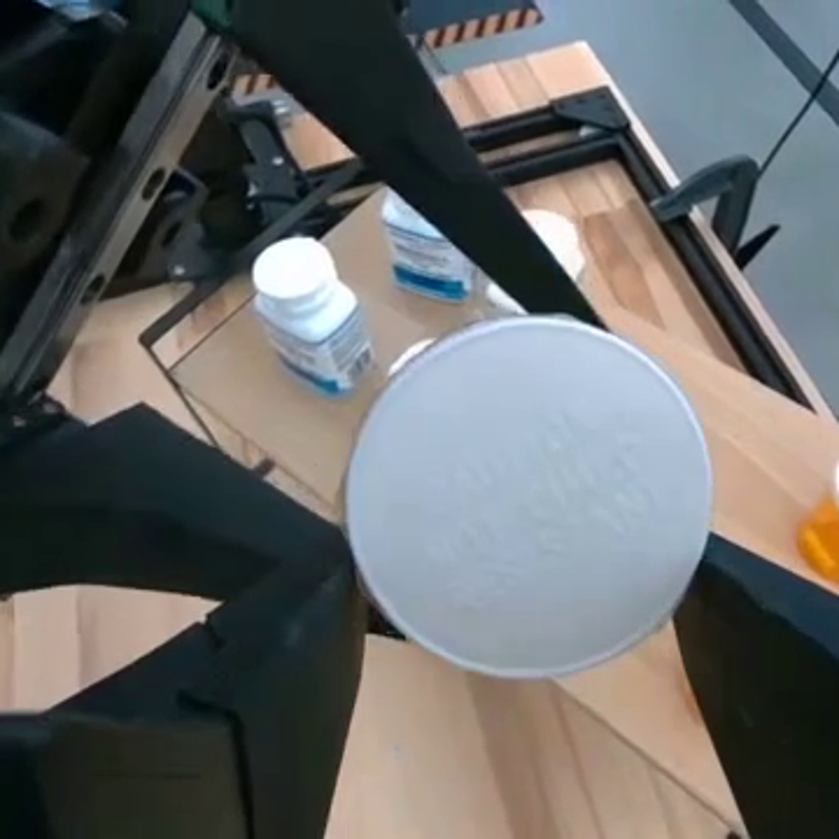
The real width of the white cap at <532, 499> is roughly 1.8 inches.
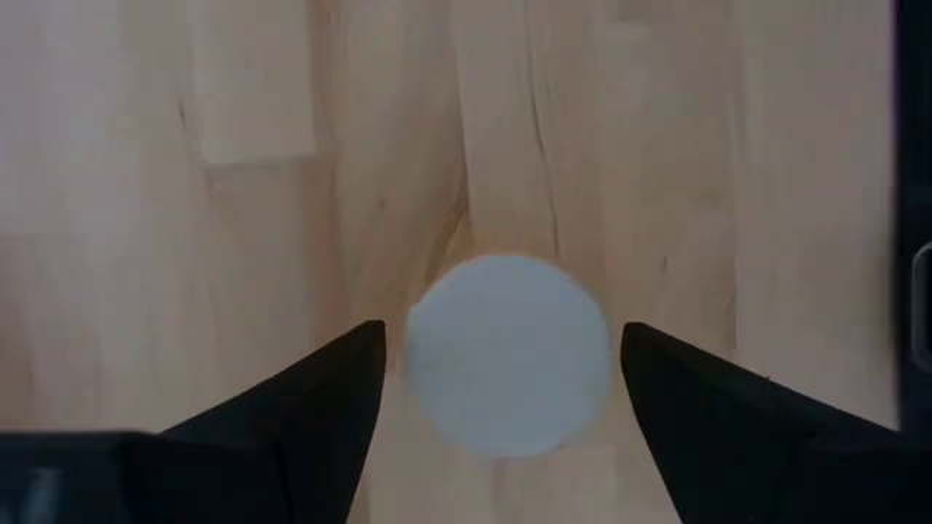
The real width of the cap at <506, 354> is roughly 1.8 inches.
